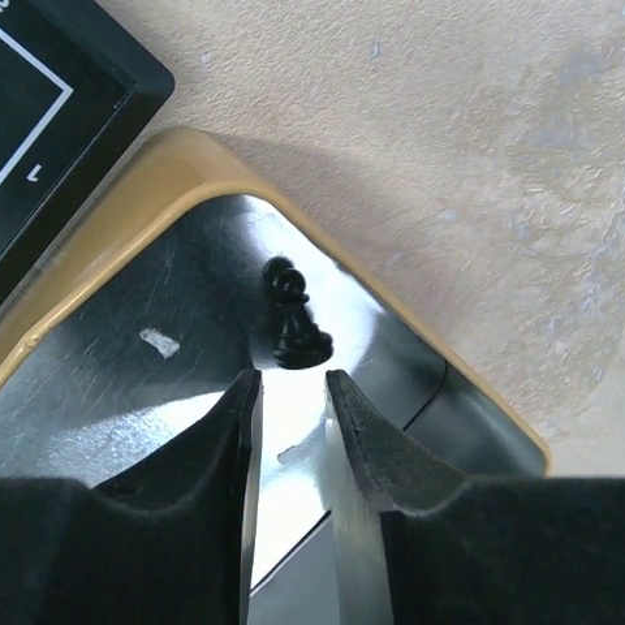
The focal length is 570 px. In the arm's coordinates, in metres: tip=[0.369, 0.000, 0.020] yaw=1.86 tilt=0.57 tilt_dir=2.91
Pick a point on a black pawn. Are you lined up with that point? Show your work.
Black pawn: at (302, 344)
Where the gripper would land: (286, 368)
Error right in the picture: about 0.004 m
Error up in the picture: about 0.007 m
Picture right, in the arm's axes = (cos(yaw), sin(yaw)) = (cos(1.86), sin(1.86)) = (-0.285, 0.958)
Picture up, in the arm's axes = (-sin(yaw), cos(yaw)) = (-0.958, -0.285)
Move = error right * picture right + error up * picture up = 0.004 * (-0.285, 0.958) + 0.007 * (-0.958, -0.285) = (-0.008, 0.002) m
Target = tip + move = (0.369, 0.000) + (-0.008, 0.002) = (0.361, 0.002) m
Length of the move = sqrt((-0.008)^2 + 0.002^2) = 0.008 m
Lined up (within 0.02 m)? 0.008 < 0.02, so yes
